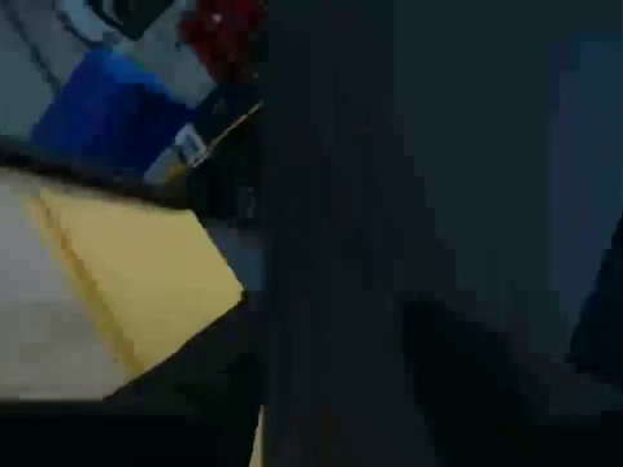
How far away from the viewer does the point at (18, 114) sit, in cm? 160.4 cm.
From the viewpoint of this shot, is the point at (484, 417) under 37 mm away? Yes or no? No.
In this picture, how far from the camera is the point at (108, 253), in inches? 14.5 in.
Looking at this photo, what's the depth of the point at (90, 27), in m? 2.733 m.
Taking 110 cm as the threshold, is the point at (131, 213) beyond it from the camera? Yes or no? No.
